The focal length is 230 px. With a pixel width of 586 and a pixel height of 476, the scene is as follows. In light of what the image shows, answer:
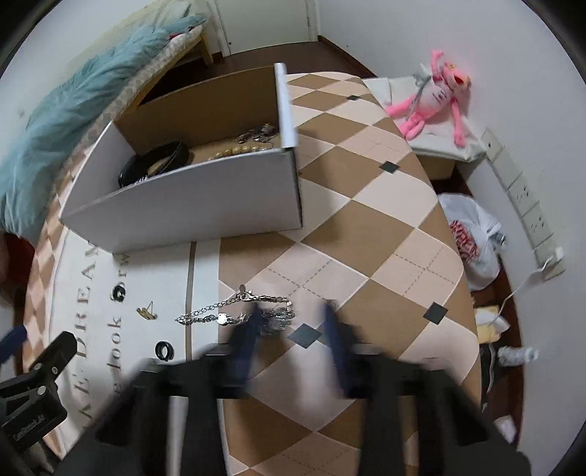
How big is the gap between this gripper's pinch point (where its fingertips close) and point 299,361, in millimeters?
31

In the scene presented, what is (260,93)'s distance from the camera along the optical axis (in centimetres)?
16.3

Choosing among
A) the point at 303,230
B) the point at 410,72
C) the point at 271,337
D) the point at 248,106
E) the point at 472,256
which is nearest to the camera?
the point at 271,337

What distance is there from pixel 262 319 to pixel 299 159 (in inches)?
5.17

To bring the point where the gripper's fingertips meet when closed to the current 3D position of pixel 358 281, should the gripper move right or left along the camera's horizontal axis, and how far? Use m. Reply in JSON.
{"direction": "right", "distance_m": 0.040}

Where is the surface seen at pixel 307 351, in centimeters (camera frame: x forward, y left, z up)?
(12.1, -0.9, -5.9)

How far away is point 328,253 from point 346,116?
0.16 metres

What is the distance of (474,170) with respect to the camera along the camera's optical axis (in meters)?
0.52

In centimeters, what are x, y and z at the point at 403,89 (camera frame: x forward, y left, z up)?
(60.9, -41.8, 59.4)

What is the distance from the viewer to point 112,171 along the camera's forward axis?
15.8cm

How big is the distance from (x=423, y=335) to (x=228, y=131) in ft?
0.78

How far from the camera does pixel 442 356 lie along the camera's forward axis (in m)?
0.11

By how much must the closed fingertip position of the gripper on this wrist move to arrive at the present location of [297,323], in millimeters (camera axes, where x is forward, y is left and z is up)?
(-1, -3, -7)

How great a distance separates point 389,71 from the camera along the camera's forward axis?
782 mm

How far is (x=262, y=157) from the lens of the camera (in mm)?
92

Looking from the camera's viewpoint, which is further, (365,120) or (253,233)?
(365,120)

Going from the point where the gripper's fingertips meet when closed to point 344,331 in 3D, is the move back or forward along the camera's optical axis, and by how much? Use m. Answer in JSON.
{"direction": "back", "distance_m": 0.035}

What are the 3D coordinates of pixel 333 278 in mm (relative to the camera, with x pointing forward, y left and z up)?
(137, -26, -18)

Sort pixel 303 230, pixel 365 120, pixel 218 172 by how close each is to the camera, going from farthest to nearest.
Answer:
1. pixel 365 120
2. pixel 303 230
3. pixel 218 172

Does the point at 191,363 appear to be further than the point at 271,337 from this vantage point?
No

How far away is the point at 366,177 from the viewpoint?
16.6 cm

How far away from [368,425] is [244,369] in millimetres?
50

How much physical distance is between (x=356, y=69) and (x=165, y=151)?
61.12 inches

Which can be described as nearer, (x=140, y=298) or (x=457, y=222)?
(x=140, y=298)

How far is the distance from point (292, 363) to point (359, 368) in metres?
0.06

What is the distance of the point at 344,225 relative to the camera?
0.15 meters

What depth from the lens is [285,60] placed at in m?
1.29
